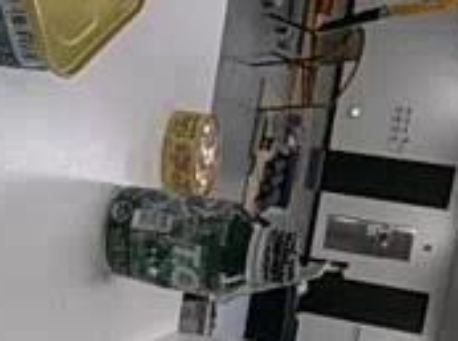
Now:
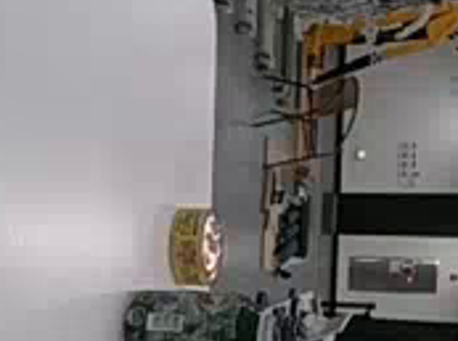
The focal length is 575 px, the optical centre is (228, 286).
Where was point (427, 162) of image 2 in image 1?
[419, 129]
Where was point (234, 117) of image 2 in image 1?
[233, 53]
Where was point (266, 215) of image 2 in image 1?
[252, 160]
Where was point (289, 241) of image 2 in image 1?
[272, 190]
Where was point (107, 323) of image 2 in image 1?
[88, 214]
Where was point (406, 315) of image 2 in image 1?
[375, 279]
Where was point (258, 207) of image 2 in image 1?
[246, 150]
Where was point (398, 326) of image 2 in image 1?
[366, 289]
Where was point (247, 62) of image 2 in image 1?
out of view
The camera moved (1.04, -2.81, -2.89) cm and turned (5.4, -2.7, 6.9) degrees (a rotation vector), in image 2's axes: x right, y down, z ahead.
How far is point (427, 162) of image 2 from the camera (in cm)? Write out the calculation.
In image 1: (419, 129)
Lens distortion: small
Corrected for the turn = (419, 129) rotated by (-5.4, 2.7, -6.9) degrees = (428, 161)
Shift in x = 428 - 427 = 1 px, too small to triangulate
Depth ≈ 767.0 cm
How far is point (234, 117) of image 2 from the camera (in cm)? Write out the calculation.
In image 1: (233, 53)
Lens distortion: small
Corrected for the turn = (233, 53) rotated by (-5.4, 2.7, -6.9) degrees = (236, 113)
Shift in y = 113 - 117 = -4 px, too small to triangulate
Depth ≈ 380.0 cm
